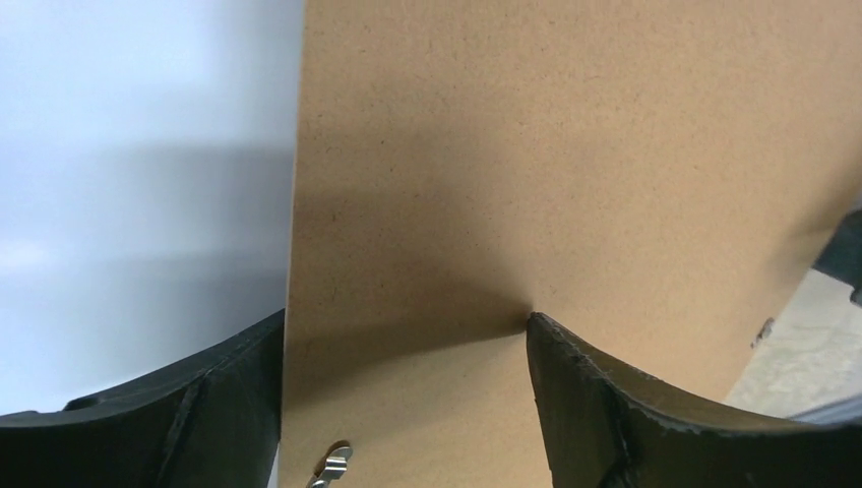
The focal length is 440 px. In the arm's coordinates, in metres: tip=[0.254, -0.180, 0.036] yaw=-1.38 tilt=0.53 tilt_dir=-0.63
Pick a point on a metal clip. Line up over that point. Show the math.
Metal clip: pixel (336, 467)
Where the gripper would land: (414, 319)
Error right in the picture ≈ -0.034 m
Error up in the picture ≈ -0.044 m
Picture right, in the arm's axes = (cos(yaw), sin(yaw)) = (cos(-1.38), sin(-1.38)) = (0.190, -0.982)
Picture up, in the arm's axes = (-sin(yaw), cos(yaw)) = (0.982, 0.190)
Move = error right × picture right + error up × picture up = -0.034 × (0.190, -0.982) + (-0.044) × (0.982, 0.190) = (-0.050, 0.025) m
Goal = tip + move = (0.254, -0.180) + (-0.050, 0.025) = (0.204, -0.155) m
Length of the move = √((-0.050)² + 0.025²) = 0.056 m
Lined up before the move (within 0.02 m)? 0.056 ≥ 0.02, so no
